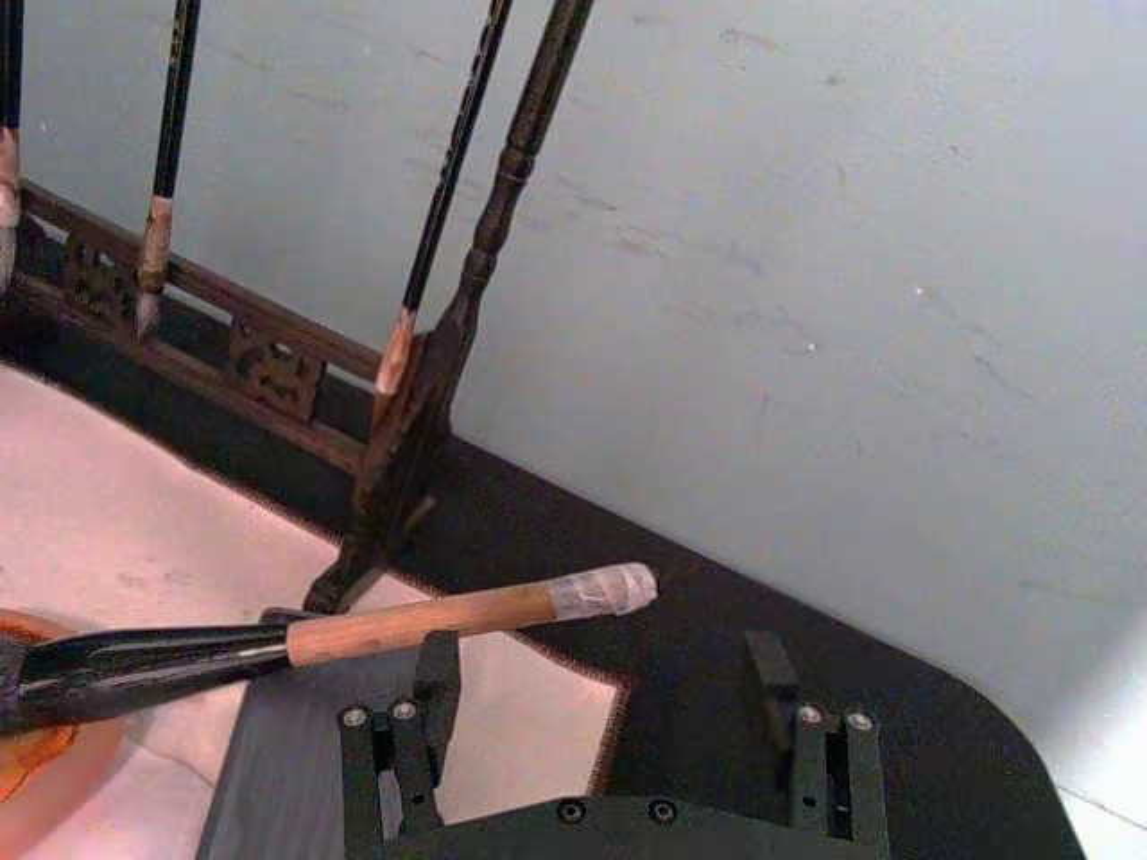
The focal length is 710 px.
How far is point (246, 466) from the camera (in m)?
0.373
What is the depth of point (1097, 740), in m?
0.453
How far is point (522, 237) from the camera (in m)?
0.436
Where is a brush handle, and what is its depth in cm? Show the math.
Position in the image: (619, 590)
Edge pixels: (287, 648), (654, 583)
Apparent span = √((654 - 287)² + (648 - 583)²) = 373 px
Real span ≈ 11.4 cm
Distance = focal length · real span / apparent span = 710 · 11.4 / 373 = 21.7 cm
